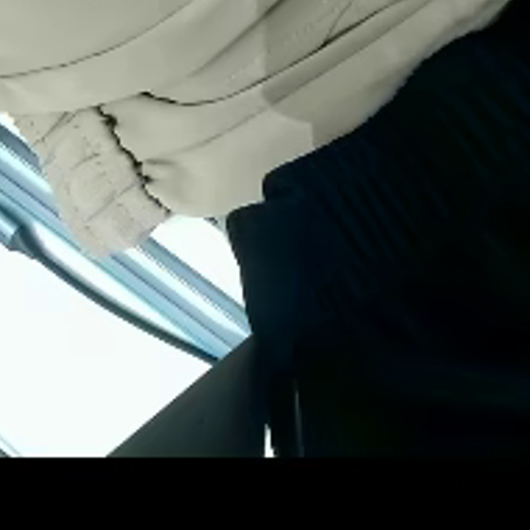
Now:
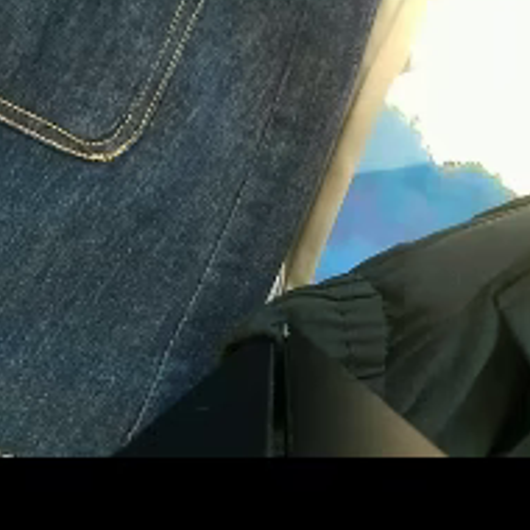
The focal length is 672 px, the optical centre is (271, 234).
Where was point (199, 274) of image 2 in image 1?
out of view
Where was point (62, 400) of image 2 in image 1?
out of view
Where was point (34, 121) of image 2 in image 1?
out of view
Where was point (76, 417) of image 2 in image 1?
out of view
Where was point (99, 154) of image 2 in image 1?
out of view
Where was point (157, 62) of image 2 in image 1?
out of view
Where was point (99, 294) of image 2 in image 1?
out of view
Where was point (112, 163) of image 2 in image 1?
out of view
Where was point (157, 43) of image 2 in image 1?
out of view
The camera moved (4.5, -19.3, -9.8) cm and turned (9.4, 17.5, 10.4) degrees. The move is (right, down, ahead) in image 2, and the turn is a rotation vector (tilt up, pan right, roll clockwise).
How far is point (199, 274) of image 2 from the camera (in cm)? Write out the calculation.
In image 1: out of view, so can't triangulate
Depth ≈ 28.5 cm
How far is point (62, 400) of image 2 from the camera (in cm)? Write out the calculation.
In image 1: out of view, so can't triangulate
Depth ≈ 26.0 cm
